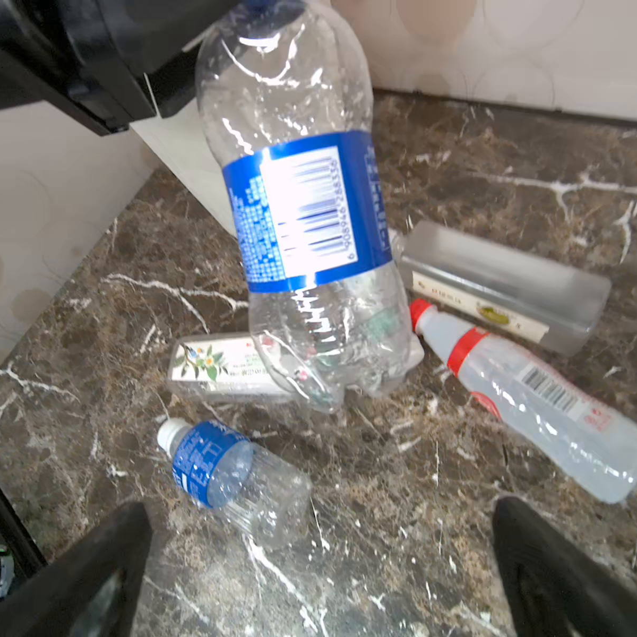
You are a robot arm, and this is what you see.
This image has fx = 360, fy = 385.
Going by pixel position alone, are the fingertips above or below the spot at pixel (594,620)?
Above.
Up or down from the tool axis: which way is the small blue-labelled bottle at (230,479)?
Down.
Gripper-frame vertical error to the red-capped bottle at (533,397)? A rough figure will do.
8cm down.
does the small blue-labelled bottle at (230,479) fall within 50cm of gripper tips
Yes.
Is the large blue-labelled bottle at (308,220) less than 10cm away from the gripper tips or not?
Yes.
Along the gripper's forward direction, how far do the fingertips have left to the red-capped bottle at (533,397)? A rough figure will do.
Around 15cm.
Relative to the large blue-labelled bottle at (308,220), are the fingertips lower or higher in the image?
Lower.
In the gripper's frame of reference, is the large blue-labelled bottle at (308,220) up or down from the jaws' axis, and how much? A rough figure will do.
6cm up.
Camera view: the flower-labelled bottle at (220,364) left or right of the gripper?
Left.
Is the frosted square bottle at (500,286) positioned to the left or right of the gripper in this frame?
Right.
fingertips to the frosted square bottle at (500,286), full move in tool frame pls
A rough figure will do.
16cm right, 3cm down, 22cm forward.
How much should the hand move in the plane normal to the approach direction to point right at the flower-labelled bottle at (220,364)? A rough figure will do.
10cm left, 11cm down.
